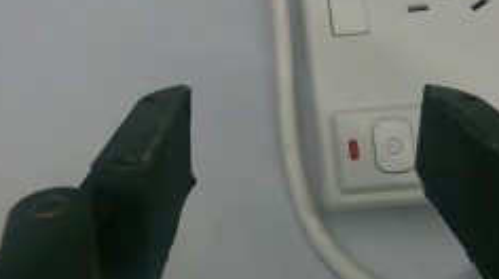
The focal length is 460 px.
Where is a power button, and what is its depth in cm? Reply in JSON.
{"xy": [394, 140], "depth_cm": 15.8}
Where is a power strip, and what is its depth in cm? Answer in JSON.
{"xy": [417, 9], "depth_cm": 17.5}
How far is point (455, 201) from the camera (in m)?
0.087
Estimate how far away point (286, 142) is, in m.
0.179
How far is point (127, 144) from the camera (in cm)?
7.6
